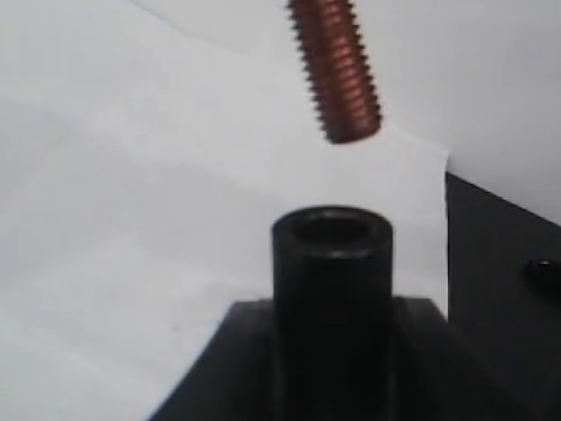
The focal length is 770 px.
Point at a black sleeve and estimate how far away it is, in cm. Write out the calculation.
Location: (335, 266)
Edge pixels: (277, 333), (390, 333)
Size in the image = 390 - 277 = 113 px
True size ≈ 1.6 cm
Depth = focal length · true size / size in the image = 770 · 1.6 / 113 = 10.9 cm
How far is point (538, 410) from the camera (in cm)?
48.7
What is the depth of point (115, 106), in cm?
56.4
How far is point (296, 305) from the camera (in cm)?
10.3
